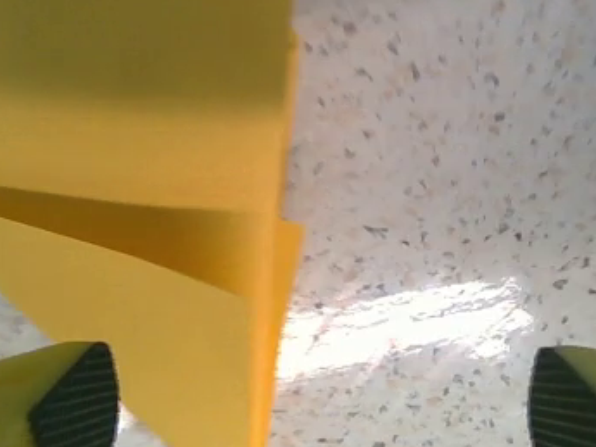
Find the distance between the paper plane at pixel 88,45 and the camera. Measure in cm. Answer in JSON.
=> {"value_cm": 15.3}
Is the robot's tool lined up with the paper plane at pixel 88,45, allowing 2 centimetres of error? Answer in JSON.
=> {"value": false}
